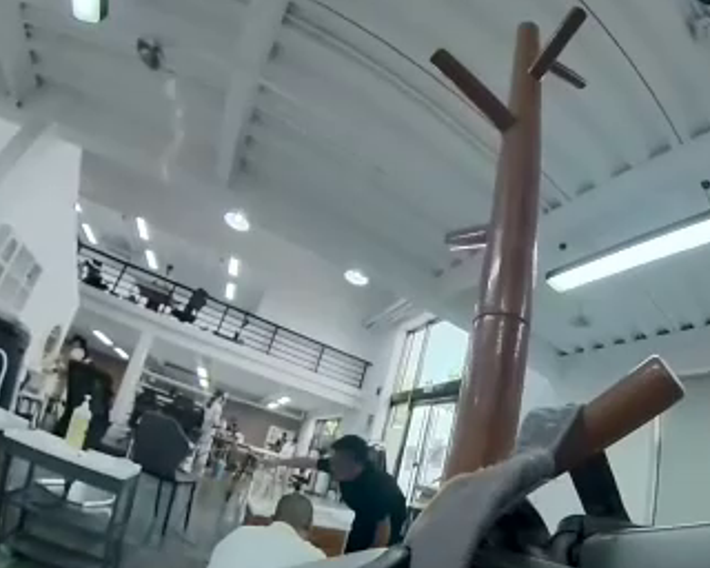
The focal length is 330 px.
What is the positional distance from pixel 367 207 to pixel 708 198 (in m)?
2.267

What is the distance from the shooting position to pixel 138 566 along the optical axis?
1410mm

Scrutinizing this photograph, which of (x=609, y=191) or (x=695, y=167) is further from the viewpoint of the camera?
(x=609, y=191)

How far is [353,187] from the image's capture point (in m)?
2.496

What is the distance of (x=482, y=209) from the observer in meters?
2.239

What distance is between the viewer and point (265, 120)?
2219 mm

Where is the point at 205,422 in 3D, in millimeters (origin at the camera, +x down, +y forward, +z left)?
(1703, 4098, 2039)

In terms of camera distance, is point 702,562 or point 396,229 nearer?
point 702,562

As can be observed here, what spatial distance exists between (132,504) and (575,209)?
357.4 cm

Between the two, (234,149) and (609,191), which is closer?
(609,191)

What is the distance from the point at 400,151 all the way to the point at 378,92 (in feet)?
1.312

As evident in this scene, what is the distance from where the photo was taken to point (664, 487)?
1.837m

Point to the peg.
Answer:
(624, 400)

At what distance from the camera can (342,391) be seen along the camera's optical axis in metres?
4.768

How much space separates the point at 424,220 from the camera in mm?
2533

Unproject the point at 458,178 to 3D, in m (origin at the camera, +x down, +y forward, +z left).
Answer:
(-0.692, 2.114, -0.627)

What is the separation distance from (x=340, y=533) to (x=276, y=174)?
250.3cm

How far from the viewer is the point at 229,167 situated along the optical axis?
2.399 metres
